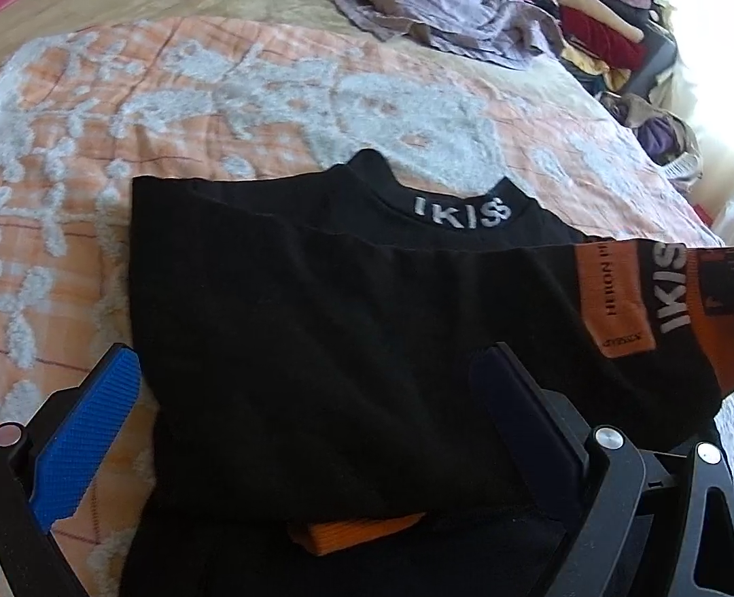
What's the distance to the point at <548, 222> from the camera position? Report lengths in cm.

32.0 cm.

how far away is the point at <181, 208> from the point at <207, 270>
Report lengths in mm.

35 mm.

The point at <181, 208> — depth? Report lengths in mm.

179 mm.

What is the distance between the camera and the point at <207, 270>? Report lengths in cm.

17.2 cm.

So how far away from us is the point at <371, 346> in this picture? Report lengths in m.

0.183 m.

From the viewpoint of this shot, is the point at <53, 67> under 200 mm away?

No.

